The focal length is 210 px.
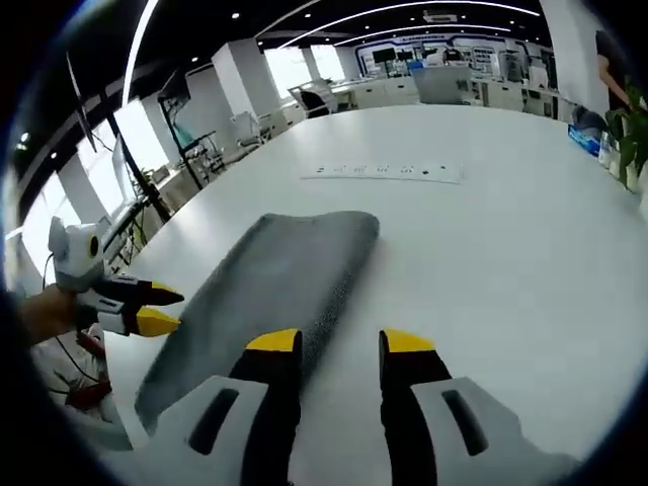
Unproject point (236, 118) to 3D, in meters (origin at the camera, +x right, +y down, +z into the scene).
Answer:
(-1.558, -1.877, 2.777)

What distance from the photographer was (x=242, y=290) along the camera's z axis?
0.193m

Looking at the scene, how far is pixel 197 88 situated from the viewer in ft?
10.028

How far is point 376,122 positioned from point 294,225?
509mm

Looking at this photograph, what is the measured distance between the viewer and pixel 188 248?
0.344m

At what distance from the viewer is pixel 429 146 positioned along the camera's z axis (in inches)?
14.10

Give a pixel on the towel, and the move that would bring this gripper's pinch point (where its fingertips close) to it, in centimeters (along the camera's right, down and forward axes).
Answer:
[282, 274], offset (-5.9, -2.0, 6.7)

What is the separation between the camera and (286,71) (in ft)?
13.550

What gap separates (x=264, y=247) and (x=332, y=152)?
315 mm

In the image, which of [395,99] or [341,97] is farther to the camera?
[341,97]

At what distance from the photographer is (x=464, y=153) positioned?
1.010 feet

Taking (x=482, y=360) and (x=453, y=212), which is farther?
(x=453, y=212)

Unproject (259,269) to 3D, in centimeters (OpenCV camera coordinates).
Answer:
(-7.6, 3.4, 20.8)

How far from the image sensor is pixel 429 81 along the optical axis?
59.61 inches

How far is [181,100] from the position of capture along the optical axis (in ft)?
3.641

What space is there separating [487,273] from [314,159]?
41.4cm

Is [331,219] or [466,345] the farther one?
[331,219]

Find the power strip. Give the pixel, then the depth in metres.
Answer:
(385, 172), 0.324 metres

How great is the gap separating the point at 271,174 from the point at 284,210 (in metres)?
0.189
